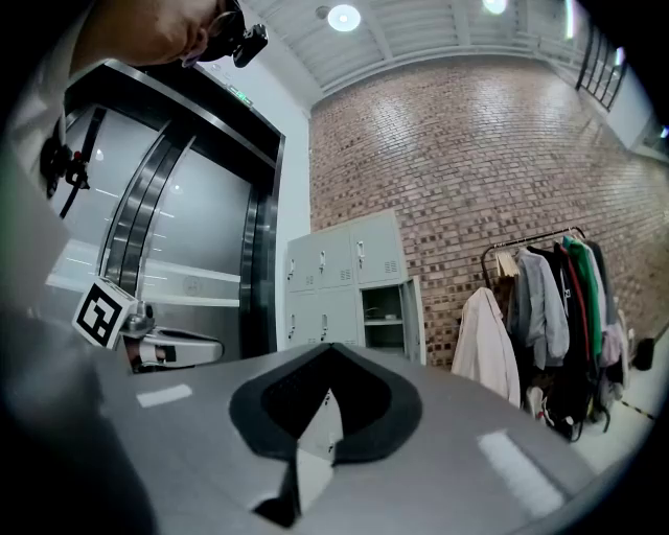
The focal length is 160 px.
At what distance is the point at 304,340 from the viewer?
111.0cm

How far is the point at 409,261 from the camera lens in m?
1.178

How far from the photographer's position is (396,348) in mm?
888

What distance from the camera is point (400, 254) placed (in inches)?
33.60

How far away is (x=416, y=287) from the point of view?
785 millimetres

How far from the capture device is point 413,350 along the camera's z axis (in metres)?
0.754

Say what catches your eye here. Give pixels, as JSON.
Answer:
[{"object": "locker bank", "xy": [345, 282]}]
